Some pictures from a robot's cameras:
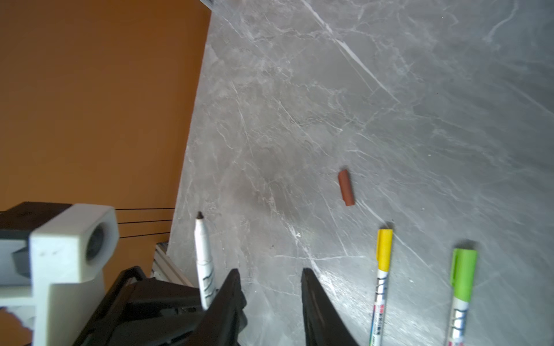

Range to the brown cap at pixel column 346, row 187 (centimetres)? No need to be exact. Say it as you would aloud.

twenty-four centimetres

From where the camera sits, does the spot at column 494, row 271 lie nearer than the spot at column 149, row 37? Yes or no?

yes

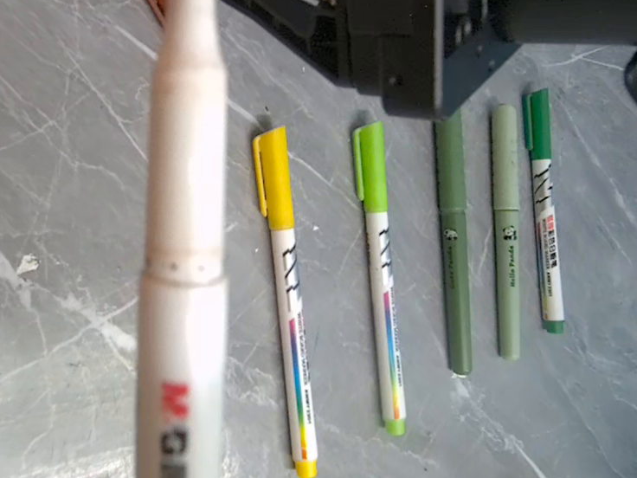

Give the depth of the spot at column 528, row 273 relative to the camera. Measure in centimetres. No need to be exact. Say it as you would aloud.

forty centimetres

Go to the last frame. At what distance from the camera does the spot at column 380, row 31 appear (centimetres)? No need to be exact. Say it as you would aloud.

fourteen centimetres

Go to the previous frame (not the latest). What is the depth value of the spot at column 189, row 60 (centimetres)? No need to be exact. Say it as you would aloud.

fifty-eight centimetres

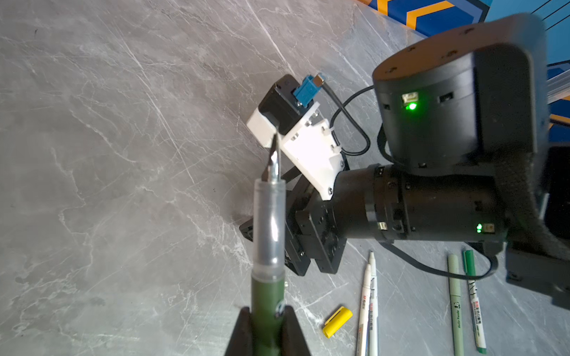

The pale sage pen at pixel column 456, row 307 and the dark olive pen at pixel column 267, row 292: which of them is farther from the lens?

the pale sage pen

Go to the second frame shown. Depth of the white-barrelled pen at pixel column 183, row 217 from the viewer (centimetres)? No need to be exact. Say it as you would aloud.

six centimetres

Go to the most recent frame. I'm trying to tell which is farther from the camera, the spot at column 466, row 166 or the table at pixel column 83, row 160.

the table at pixel column 83, row 160

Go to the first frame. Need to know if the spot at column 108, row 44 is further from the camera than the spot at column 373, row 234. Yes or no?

yes

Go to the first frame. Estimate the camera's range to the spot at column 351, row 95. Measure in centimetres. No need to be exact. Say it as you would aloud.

twenty-six centimetres

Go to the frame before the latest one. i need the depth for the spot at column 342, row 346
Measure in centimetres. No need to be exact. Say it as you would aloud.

twenty-nine centimetres

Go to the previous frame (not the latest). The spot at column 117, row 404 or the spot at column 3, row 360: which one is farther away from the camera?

the spot at column 117, row 404

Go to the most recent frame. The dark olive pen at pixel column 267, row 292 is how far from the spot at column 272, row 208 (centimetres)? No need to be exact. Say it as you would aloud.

three centimetres

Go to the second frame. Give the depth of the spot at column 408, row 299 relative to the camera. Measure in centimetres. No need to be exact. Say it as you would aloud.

thirty-three centimetres

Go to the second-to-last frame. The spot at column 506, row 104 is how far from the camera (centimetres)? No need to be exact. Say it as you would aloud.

thirty-eight centimetres

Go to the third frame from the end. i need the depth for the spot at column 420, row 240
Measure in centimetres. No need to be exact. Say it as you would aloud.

twenty centimetres

